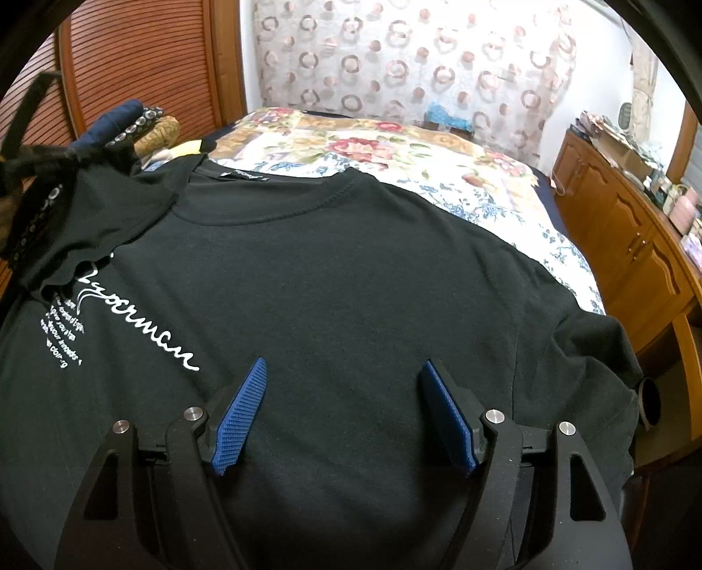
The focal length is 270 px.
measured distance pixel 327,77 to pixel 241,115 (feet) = 2.6
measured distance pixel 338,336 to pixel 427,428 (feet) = 0.2
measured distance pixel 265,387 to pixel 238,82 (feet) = 7.8
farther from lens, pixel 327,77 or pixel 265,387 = pixel 327,77
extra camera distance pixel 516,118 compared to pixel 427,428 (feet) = 3.8
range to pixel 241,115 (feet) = 5.9
